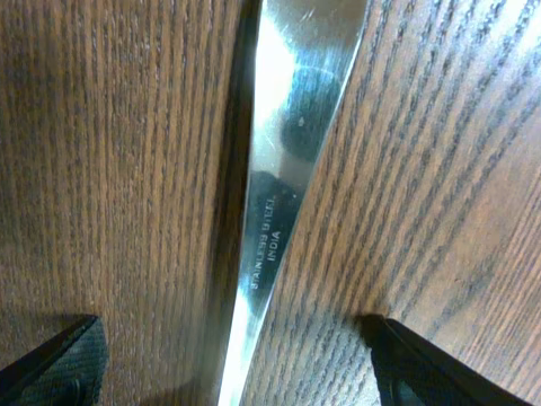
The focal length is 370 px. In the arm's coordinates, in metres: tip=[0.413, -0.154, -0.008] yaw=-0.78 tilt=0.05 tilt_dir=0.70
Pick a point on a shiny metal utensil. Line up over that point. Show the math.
Shiny metal utensil: at (309, 28)
Going straight down, the gripper lands at: (233, 335)
Offset right in the picture ≈ 0.015 m
Offset up in the picture ≈ 0.072 m
Picture right, in the arm's axes = (cos(yaw), sin(yaw)) = (cos(-0.78), sin(-0.78)) = (0.711, -0.703)
Picture up, in the arm's axes = (-sin(yaw), cos(yaw)) = (0.703, 0.711)
Move = offset right × picture right + offset up × picture up = 0.015 × (0.711, -0.703) + 0.072 × (0.703, 0.711) = (0.061, 0.041) m
New position = tip + move = (0.413, -0.154) + (0.061, 0.041) = (0.474, -0.113) m
Distance to move = √(0.061² + 0.041²) = 0.073 m
Lined up before the move (within 0.02 m)? 0.073 ≥ 0.02, so no
